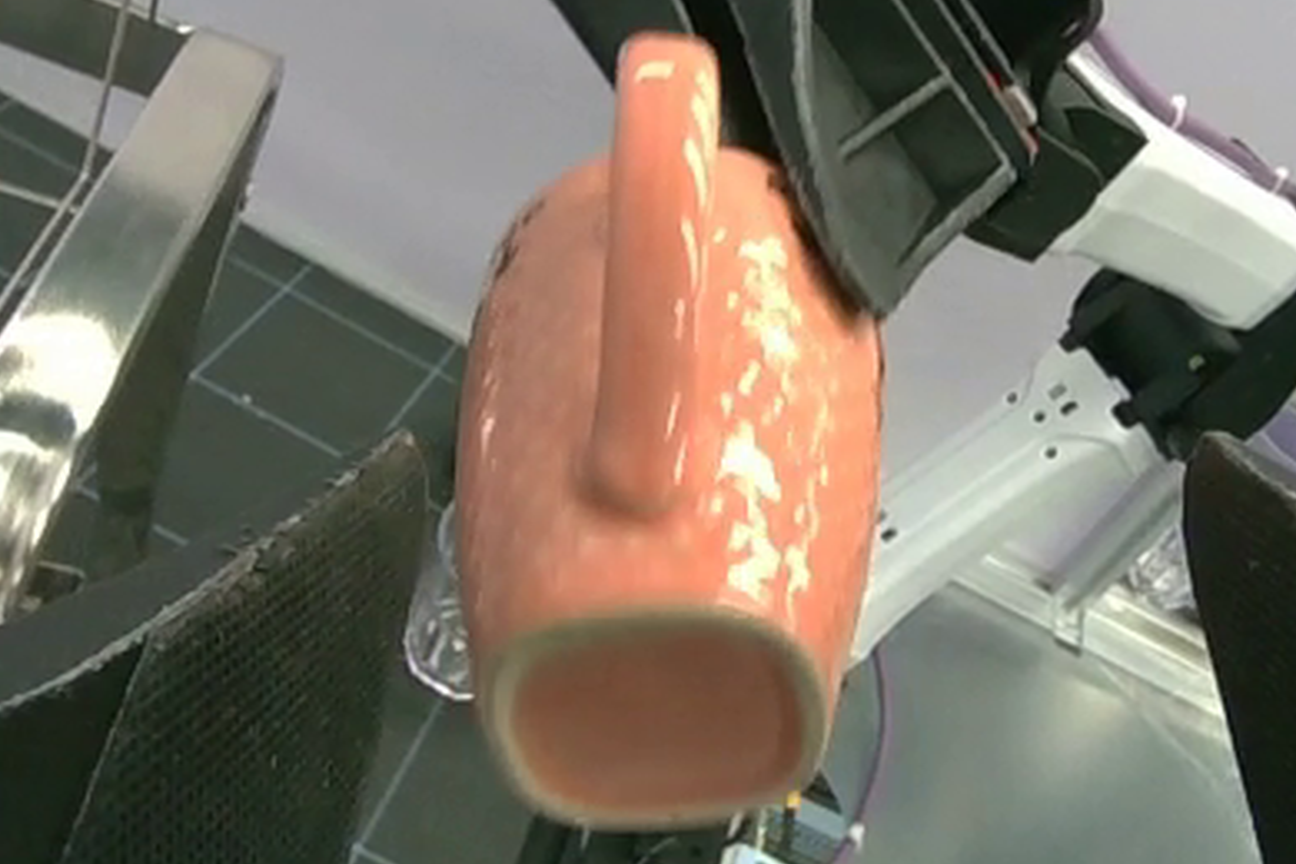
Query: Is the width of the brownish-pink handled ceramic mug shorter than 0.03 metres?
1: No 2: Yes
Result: 1
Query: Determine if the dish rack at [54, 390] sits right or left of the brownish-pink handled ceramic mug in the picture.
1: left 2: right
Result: 1
